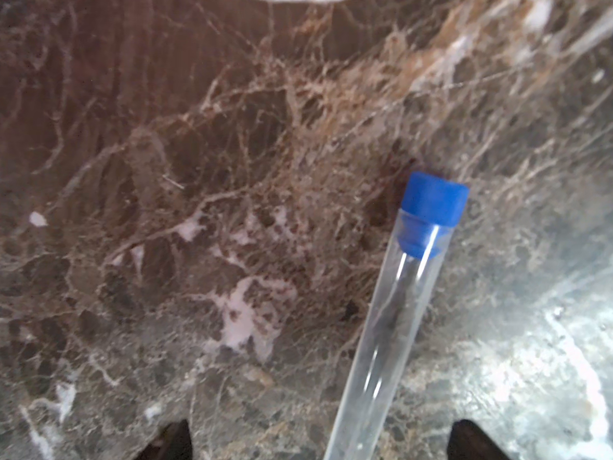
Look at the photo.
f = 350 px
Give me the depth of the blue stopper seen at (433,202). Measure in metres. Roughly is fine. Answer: Roughly 0.09 metres
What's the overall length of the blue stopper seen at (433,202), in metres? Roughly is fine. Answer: Roughly 0.02 metres
